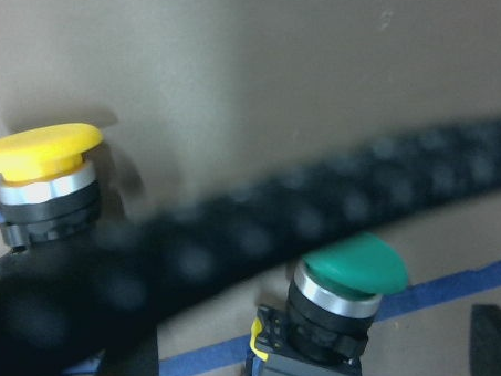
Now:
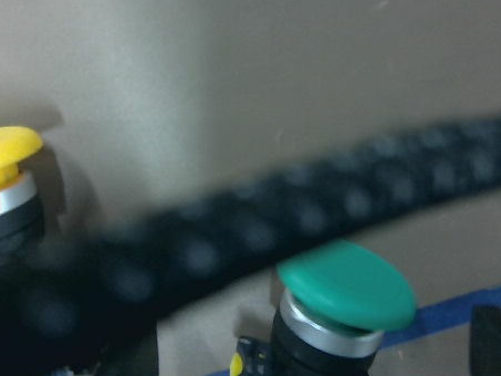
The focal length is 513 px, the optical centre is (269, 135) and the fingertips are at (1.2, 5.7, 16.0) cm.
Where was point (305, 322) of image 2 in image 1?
[316, 288]
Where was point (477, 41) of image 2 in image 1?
[464, 58]
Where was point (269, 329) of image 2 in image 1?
[284, 297]
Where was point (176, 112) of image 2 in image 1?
[210, 113]
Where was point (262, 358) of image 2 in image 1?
[278, 323]
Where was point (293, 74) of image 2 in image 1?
[308, 84]
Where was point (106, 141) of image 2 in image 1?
[152, 136]
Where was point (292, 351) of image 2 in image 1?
[304, 312]
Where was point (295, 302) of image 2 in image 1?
[308, 271]
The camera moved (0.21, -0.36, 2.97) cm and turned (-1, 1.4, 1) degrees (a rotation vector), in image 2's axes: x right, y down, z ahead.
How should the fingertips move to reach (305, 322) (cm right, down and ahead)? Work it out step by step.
Match in image 1: (316, 288)
Lens distortion: small
Corrected for the turn = (316, 288) rotated by (1, -1.4, -1) degrees = (306, 277)
Parallax in y = 277 - 322 = -45 px
Pixels from centre = 277 - 135 = 142 px
Depth = (focal length · move down - pixels from centre · move ahead) / parallax = (513 · (-0.36) - 142 · 2.97) / (-45) = (-184.68 - 421.74) / (-45) = -606.42 / (-45) = 13.5 cm
Right of the camera = (x - centre x) · depth / focal length = (305 - 269) · 13.5 / 513 = 0.9 cm
Down from the camera = (y - centre y) · depth / focal length = (322 - 135) · 13.5 / 513 = 4.9 cm
Offset = (right, down, depth) - fingertips = (0.9, 4.9, 13.5) - (1.2, 5.7, 16.0) = (-0.3, -0.8, -2.5) cm
Would the fingertips close on that exact spot? maybe
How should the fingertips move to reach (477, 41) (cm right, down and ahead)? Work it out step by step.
Match in image 1: (464, 58)
Lens distortion: small
Corrected for the turn = (464, 58) rotated by (1, -1.4, -1) degrees = (449, 46)
Parallax in x = 449 - 477 = -28 px
Pixels from centre = 449 - 269 = 180 px
Depth = (focal length · move right - pixels from centre · move ahead) / parallax = (513 · 0.21 - 180 · 2.97) / (-28) = (107.73 - 534.6) / (-28) = -426.87 / (-28) = 15.2 cm
Right of the camera = (x - centre x) · depth / focal length = (477 - 269) · 15.2 / 513 = 6.2 cm
Down from the camera = (y - centre y) · depth / focal length = (41 - 135) · 15.2 / 513 = -2.8 cm
Offset = (right, down, depth) - fingertips = (6.2, -2.8, 15.2) - (1.2, 5.7, 16.0) = (5.0, -8.5, -0.8) cm
Would the fingertips close on that exact spot? no
